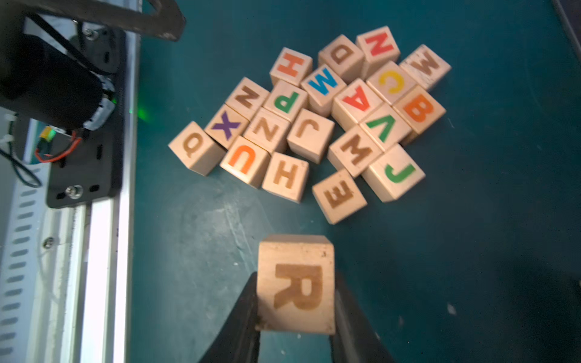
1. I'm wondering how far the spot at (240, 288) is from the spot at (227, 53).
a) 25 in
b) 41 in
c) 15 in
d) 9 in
d) 9 in
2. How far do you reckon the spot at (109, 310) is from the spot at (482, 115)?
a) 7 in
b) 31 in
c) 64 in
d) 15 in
d) 15 in
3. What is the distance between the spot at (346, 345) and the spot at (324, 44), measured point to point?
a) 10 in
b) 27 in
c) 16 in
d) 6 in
a) 10 in
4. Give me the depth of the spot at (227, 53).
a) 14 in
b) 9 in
b) 9 in
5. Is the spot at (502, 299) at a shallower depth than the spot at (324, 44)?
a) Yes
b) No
a) Yes
